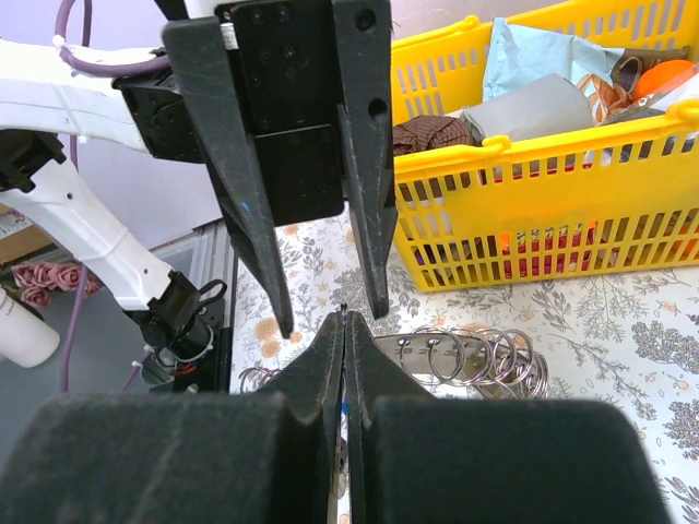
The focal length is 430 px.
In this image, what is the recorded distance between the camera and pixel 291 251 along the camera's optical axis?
2.469 feet

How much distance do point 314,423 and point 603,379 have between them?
0.503 metres

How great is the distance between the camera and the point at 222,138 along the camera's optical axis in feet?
0.536

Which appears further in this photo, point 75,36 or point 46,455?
point 75,36

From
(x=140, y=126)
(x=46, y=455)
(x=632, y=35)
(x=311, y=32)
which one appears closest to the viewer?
(x=46, y=455)

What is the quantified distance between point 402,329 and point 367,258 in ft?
1.385

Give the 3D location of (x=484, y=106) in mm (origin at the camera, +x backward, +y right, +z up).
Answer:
(-482, 152, 181)

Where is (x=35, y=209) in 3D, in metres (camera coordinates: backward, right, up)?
(-0.424, -0.314, 0.058)

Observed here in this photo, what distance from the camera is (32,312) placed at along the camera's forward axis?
758 millimetres

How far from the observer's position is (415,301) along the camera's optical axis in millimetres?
598

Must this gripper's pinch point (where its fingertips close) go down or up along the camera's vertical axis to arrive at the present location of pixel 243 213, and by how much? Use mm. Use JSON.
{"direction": "up", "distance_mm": 39}

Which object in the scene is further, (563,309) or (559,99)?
(563,309)

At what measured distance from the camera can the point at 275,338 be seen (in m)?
0.627

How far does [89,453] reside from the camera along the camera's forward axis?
0.031 m

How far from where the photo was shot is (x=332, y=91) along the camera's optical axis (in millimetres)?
180

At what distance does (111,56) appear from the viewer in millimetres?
302

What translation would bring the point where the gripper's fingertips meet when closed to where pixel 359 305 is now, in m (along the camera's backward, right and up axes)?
(-0.474, 0.016, -0.036)

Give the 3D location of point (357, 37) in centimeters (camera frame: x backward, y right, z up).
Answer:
(-16.1, 0.3, 8.6)

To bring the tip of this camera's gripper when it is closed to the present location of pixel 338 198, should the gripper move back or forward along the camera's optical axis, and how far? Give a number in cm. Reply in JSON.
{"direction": "forward", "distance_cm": 6.9}

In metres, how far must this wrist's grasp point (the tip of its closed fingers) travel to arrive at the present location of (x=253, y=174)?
0.067

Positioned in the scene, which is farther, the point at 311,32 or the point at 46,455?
the point at 311,32

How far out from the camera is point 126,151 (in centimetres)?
75.6

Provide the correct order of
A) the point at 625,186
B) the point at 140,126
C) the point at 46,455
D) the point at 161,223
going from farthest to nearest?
the point at 161,223, the point at 625,186, the point at 140,126, the point at 46,455

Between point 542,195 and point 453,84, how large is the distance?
0.941 feet

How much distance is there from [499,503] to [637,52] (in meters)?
0.724

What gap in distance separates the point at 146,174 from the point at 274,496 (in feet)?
2.841

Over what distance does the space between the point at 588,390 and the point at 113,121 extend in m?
0.502
